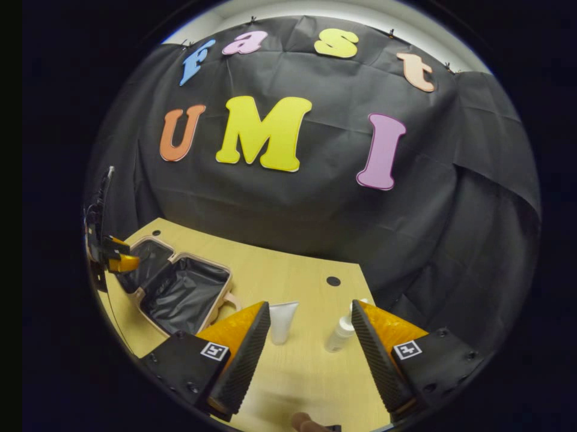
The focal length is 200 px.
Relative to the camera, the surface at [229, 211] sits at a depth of 0.82 m.
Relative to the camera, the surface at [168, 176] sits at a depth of 0.81 m.
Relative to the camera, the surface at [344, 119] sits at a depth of 0.63 m.
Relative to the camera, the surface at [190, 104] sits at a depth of 0.69 m.
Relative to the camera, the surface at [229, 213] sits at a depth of 0.82 m.
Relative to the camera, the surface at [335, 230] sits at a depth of 0.79 m.
